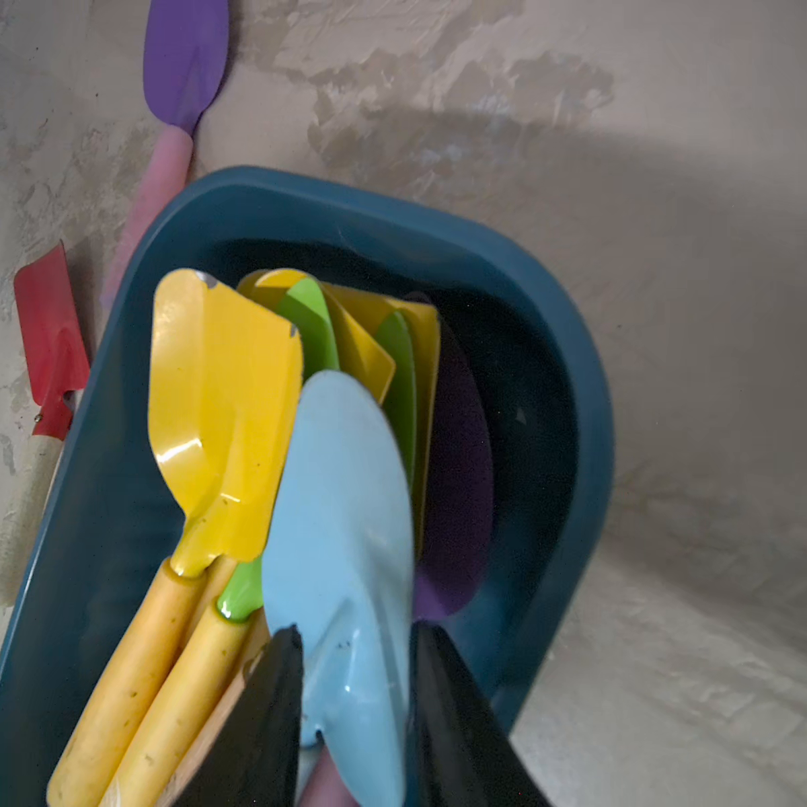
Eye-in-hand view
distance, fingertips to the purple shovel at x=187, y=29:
12.6 inches.
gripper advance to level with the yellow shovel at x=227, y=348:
3.0 inches.
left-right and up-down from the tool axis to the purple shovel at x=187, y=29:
4.0 inches left, 5.9 inches up.
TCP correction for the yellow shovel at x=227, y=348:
1.7 inches left, 1.4 inches up.
